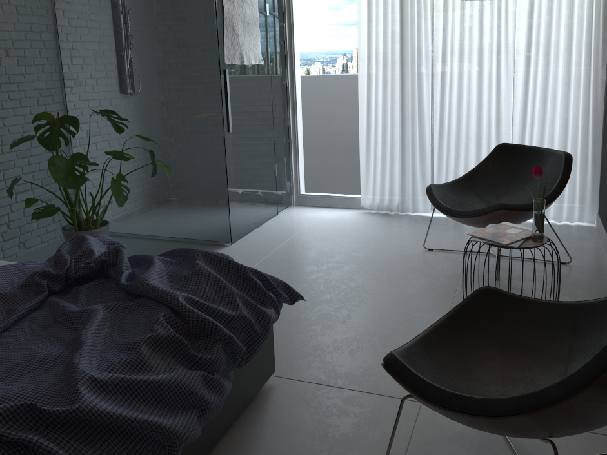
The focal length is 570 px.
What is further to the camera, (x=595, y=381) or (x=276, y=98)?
(x=276, y=98)

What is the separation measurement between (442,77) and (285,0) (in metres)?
1.51

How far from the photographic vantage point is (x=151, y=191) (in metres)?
4.34

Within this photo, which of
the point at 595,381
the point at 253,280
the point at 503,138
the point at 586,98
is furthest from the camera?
the point at 503,138

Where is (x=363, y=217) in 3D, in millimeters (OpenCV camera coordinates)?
(503, -86, 4785)

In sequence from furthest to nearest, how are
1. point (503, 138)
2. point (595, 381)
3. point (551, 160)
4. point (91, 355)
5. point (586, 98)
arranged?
point (503, 138)
point (586, 98)
point (551, 160)
point (91, 355)
point (595, 381)

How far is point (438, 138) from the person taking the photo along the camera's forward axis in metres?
4.54

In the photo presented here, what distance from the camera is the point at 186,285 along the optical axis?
6.31 ft

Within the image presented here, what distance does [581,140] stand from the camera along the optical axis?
419 cm

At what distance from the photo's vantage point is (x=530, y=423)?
4.59 ft

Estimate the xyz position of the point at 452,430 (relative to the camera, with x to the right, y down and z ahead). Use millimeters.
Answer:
(529, 719, 2095)

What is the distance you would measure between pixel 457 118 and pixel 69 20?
10.1 ft

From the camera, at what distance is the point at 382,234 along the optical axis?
14.1 ft

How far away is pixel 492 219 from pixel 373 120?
1.72m

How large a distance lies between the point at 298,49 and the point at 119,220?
2096 millimetres

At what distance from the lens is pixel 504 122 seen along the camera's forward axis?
4.35 meters

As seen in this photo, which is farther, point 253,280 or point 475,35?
point 475,35

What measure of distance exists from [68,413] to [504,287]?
2.58 metres

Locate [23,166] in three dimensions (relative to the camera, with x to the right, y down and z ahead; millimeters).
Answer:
(-2027, -442, 4116)

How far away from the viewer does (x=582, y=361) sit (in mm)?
1822

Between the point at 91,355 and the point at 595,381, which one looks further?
the point at 91,355

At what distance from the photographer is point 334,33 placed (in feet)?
15.5

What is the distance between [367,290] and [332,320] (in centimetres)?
42
